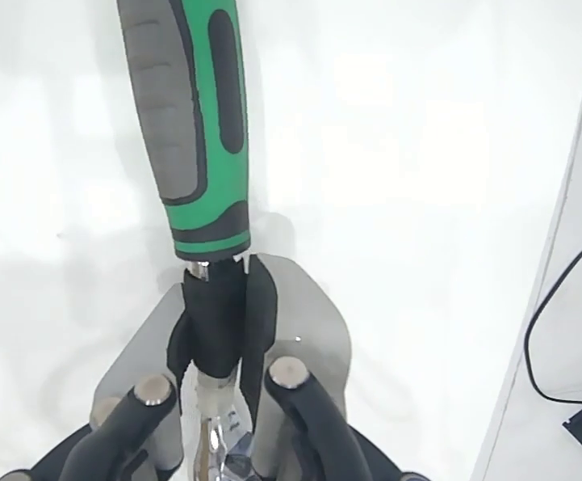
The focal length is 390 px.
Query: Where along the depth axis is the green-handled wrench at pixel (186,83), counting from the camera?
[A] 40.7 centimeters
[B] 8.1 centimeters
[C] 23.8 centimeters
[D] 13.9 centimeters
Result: B
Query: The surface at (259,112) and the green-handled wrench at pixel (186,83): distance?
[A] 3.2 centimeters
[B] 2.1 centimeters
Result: A
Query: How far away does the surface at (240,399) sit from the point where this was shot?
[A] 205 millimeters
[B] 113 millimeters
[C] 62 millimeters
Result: B
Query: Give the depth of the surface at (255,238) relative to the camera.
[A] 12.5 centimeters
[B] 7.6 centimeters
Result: A
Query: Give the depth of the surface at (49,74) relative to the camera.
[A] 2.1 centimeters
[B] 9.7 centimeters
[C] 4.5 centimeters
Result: B
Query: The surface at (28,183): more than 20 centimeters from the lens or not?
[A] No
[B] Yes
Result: A
